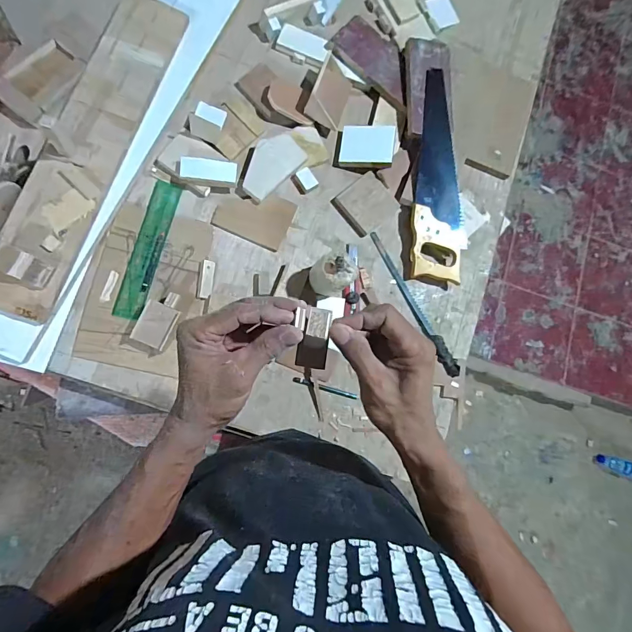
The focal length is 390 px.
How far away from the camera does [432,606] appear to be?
233 millimetres

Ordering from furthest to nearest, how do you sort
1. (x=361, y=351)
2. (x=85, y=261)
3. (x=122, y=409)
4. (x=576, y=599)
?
(x=576, y=599)
(x=122, y=409)
(x=85, y=261)
(x=361, y=351)

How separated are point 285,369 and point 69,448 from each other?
38.95 inches

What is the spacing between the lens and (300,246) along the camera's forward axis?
0.73 metres

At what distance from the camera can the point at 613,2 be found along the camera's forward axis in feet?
5.25

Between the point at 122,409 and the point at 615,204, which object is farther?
the point at 615,204

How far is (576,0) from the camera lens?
1.61m

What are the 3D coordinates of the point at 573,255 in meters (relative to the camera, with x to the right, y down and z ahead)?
(0.960, -0.225, 1.457)

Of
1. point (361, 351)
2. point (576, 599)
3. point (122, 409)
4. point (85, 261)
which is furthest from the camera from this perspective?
point (576, 599)

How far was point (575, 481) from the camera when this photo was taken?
1465 millimetres

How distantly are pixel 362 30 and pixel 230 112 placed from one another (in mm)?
312

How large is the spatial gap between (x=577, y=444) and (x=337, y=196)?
138.0 centimetres

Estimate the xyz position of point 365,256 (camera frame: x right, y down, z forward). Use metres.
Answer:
(0.095, -0.113, 0.747)

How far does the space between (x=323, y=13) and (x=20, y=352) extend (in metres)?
0.82

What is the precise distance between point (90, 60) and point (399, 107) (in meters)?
0.56

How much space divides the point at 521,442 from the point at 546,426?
0.12 meters

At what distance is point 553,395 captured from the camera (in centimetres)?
144.2

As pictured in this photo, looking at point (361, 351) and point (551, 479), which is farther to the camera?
point (551, 479)

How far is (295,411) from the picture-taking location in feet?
2.27

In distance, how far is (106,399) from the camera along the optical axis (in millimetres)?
705

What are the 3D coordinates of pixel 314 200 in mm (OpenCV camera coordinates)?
(-4, -221, 747)

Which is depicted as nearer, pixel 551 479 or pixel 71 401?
pixel 71 401

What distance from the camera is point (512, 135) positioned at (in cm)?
80.9
